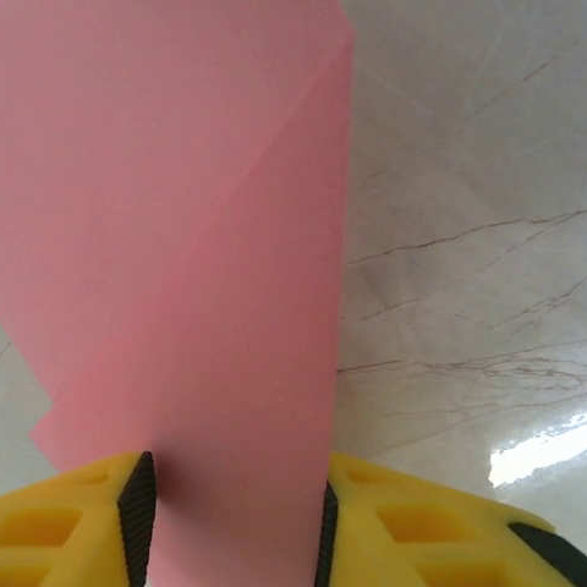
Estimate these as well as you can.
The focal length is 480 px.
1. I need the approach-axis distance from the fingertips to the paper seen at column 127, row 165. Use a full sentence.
The approach-axis offset between the TCP and the paper seen at column 127, row 165 is 45mm.
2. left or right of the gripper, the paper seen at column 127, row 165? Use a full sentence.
The side of the gripper that the paper seen at column 127, row 165 is on is the left.
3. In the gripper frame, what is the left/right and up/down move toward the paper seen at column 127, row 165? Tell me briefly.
Shift 23mm to the left and 50mm up.
